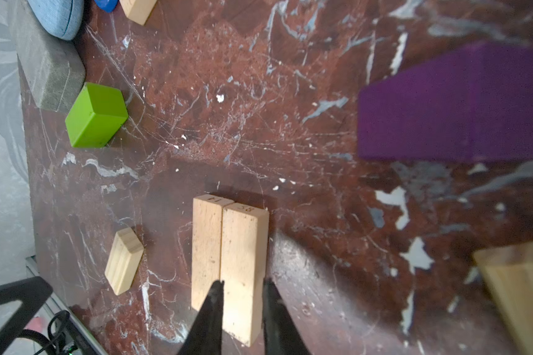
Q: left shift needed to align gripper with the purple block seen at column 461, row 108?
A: No
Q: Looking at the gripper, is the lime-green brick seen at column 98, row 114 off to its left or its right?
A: The answer is left.
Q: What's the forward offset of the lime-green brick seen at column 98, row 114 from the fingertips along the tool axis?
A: Approx. 11.8 cm.
